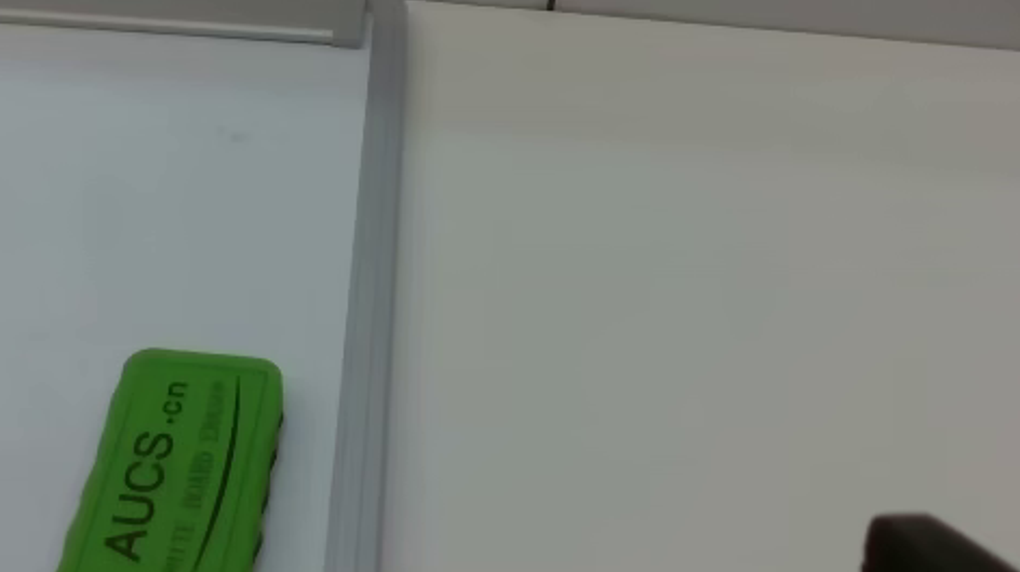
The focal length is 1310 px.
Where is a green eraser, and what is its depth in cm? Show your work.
Position in the image: (171, 497)
Edges: (84, 485), (262, 523)
Apparent span = √((262 - 84)² + (523 - 485)²) = 182 px
Real span ≈ 5.9 cm
Distance = focal length · real span / apparent span = 1310 · 5.9 / 182 = 42.5 cm
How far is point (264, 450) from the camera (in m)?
0.443
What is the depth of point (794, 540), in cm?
46.6
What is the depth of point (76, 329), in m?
0.512
